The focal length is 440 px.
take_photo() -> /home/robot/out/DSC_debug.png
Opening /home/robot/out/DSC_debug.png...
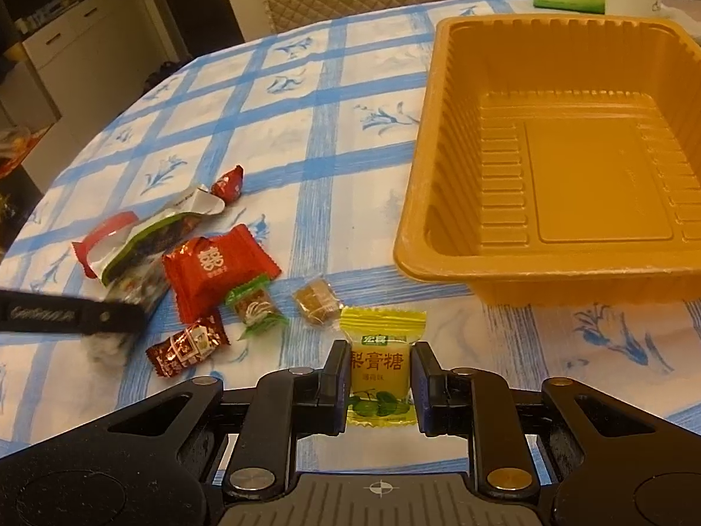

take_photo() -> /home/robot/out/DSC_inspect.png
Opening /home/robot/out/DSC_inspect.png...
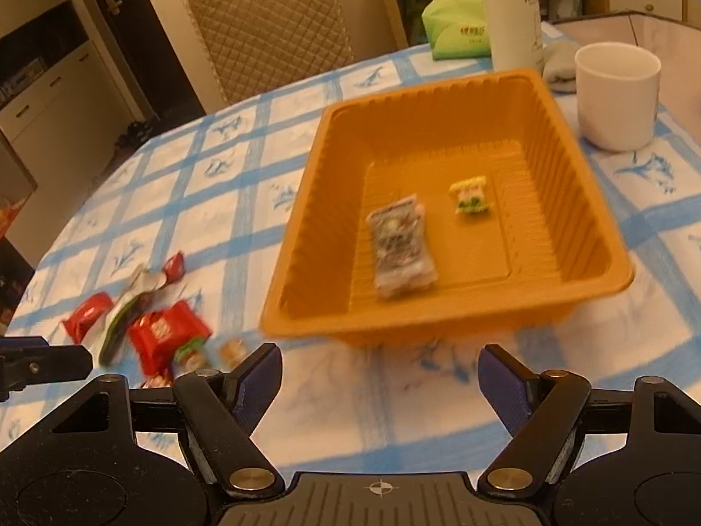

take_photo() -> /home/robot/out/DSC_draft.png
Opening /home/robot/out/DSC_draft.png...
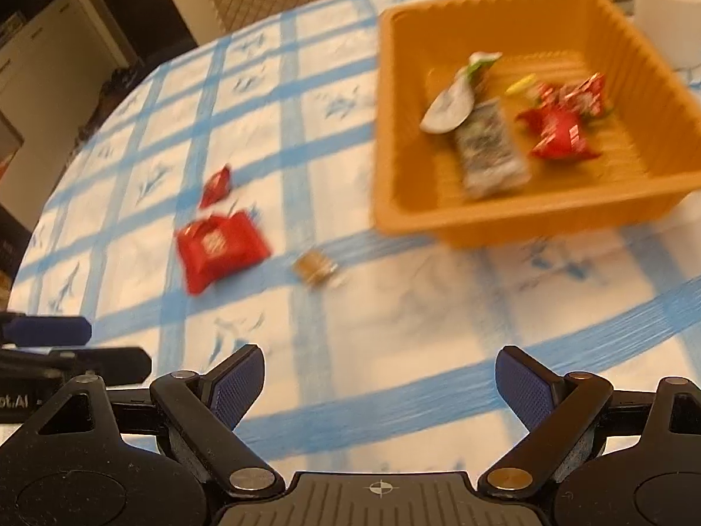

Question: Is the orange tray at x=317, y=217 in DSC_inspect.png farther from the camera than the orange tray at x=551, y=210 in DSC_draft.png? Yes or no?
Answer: yes

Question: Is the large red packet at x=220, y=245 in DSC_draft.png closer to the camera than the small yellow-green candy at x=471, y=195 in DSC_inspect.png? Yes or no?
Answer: yes

